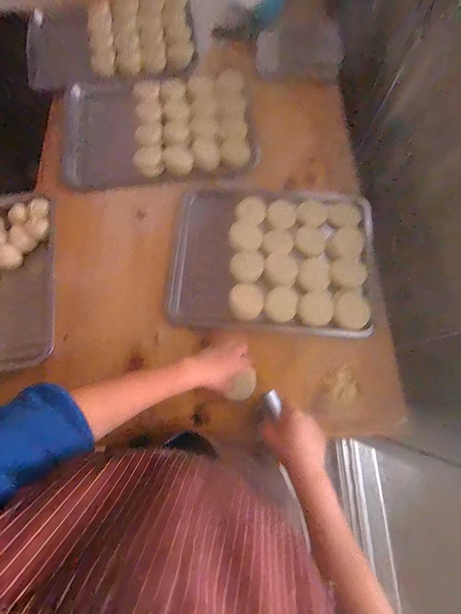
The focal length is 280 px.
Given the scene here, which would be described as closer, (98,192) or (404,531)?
(98,192)

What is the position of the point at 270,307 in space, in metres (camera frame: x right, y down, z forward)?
(0.081, 0.002, 0.563)

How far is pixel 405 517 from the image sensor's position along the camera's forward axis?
1.11 meters

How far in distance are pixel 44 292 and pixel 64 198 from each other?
0.728 feet

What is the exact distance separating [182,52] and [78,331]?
80.0cm

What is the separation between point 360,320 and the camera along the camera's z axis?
1.806 feet

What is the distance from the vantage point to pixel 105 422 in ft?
1.22

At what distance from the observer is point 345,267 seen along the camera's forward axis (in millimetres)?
589

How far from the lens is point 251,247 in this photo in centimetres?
59.6

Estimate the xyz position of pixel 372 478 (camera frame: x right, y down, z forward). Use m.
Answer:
(0.578, 0.700, 1.127)

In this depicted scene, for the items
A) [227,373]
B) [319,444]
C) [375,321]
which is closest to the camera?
[319,444]

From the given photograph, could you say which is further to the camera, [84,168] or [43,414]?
[84,168]

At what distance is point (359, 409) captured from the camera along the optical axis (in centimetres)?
51.9

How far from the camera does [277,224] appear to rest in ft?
2.05

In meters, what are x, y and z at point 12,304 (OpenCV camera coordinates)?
(-0.463, -0.006, 0.586)

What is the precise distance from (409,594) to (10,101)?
2177mm

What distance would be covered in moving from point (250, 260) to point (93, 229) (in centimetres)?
35.6

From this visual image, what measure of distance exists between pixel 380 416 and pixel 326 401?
0.11m

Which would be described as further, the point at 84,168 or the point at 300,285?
the point at 84,168

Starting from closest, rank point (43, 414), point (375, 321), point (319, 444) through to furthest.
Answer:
1. point (43, 414)
2. point (319, 444)
3. point (375, 321)

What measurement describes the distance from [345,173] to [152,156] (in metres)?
0.49

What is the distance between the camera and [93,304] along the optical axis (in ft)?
1.94

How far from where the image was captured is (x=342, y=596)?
0.31 m
